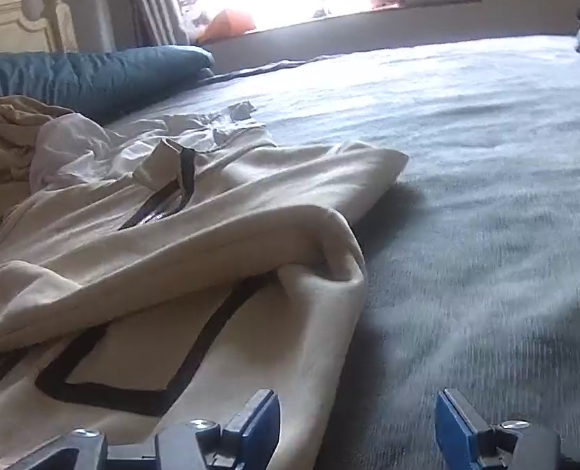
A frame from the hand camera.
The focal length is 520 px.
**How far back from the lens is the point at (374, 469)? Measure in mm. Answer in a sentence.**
The point at (374, 469) sits 175mm from the camera.

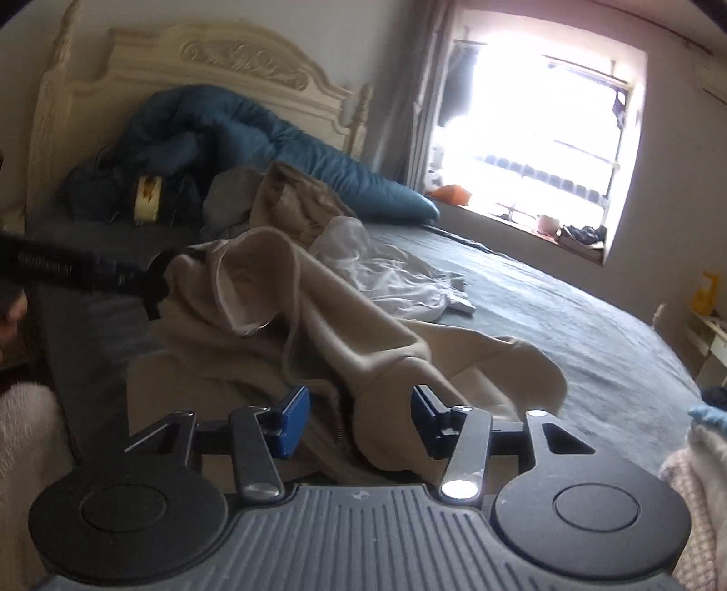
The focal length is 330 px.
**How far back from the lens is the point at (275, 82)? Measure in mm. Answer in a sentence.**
The point at (275, 82) sits 1323mm from the camera.

